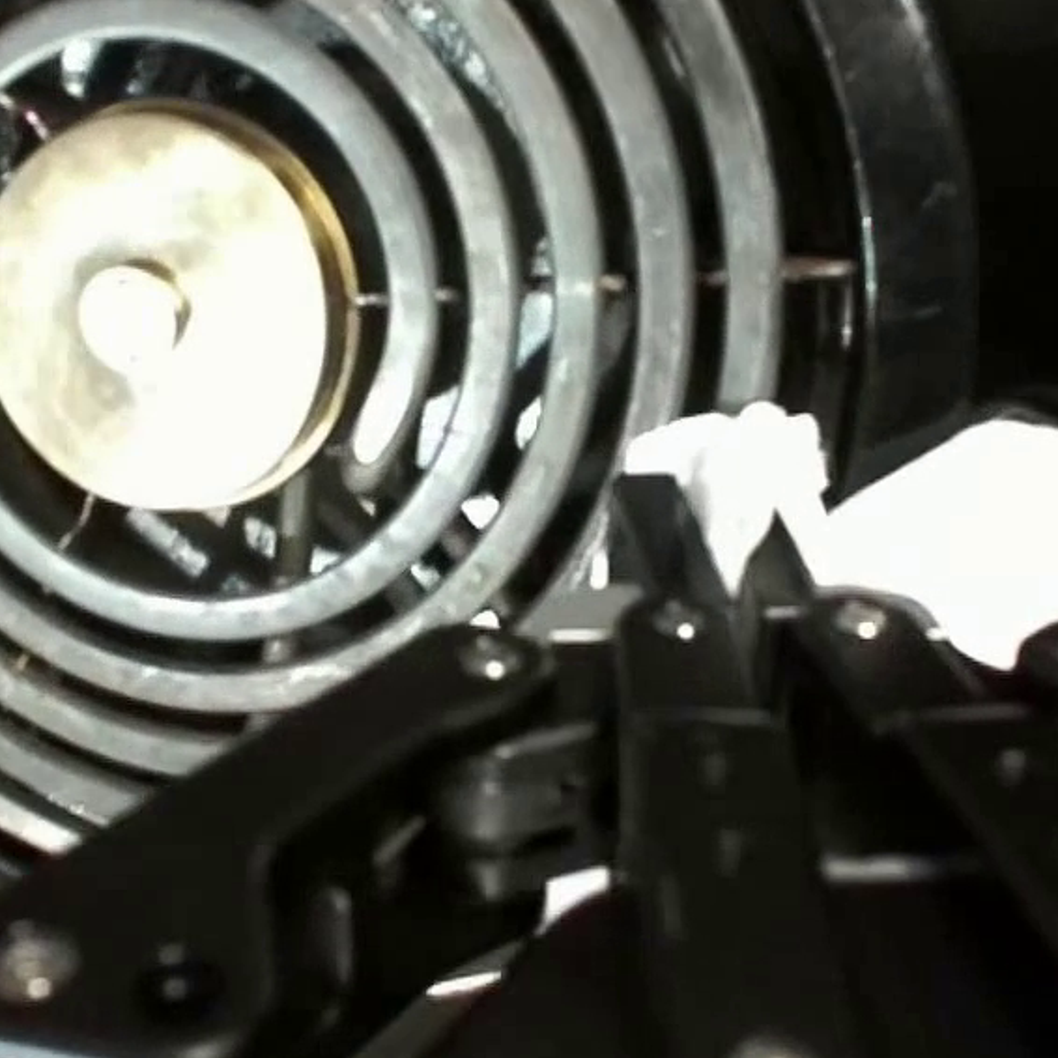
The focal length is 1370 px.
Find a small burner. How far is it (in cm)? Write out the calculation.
Location: (163, 257)
Endpoints: (164, 105), (164, 511)
Apparent size = 511 - 105 = 406 px
Real size: about 6.2 cm
Depth = focal length * real size / apparent size = 1370 * 6.2 / 406 = 20.9 cm
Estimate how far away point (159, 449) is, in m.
0.213
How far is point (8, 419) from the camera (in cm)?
22.7
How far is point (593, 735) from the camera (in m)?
0.103
